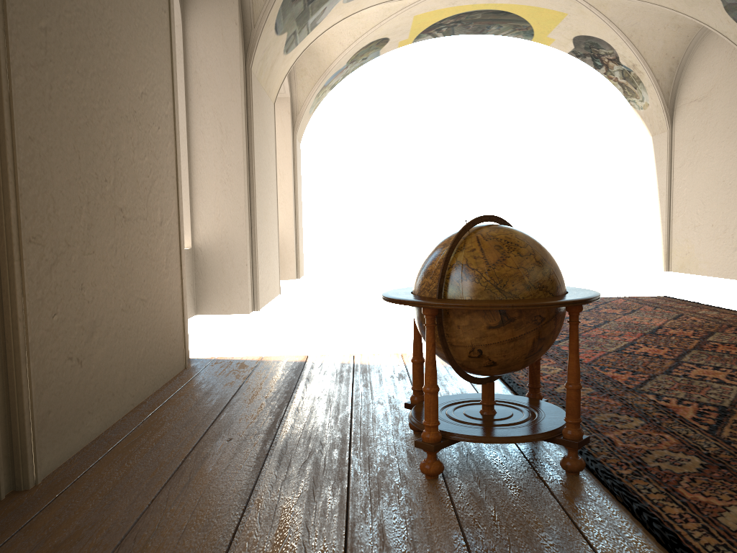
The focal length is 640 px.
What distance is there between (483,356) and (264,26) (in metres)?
9.01

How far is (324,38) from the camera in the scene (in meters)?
17.1

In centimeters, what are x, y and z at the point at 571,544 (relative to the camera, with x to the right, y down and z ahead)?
(87, 110, 274)

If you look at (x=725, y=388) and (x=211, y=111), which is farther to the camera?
(x=211, y=111)

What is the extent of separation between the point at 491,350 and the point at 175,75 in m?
4.96

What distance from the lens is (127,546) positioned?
2794 mm

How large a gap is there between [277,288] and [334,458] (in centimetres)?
1031

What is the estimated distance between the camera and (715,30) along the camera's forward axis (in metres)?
14.6

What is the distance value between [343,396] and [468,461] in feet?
5.73

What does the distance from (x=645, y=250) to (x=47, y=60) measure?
65.9 feet

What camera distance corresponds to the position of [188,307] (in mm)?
10394

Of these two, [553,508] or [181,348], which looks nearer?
[553,508]

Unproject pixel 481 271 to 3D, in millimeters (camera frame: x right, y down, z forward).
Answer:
(610, -94, 3435)

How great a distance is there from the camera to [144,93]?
545 cm

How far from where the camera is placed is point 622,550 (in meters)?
2.68

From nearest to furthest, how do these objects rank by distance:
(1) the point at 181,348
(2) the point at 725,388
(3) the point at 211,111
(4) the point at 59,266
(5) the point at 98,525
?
(5) the point at 98,525
(4) the point at 59,266
(2) the point at 725,388
(1) the point at 181,348
(3) the point at 211,111

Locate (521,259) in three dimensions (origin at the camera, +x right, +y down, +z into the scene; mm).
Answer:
(831, -161, 3468)

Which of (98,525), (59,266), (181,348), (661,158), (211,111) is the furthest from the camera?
(661,158)

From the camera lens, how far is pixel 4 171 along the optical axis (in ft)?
10.8

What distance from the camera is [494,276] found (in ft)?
11.2

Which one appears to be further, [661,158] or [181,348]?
[661,158]

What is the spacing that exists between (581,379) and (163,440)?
3.53 meters

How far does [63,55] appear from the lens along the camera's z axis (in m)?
3.96
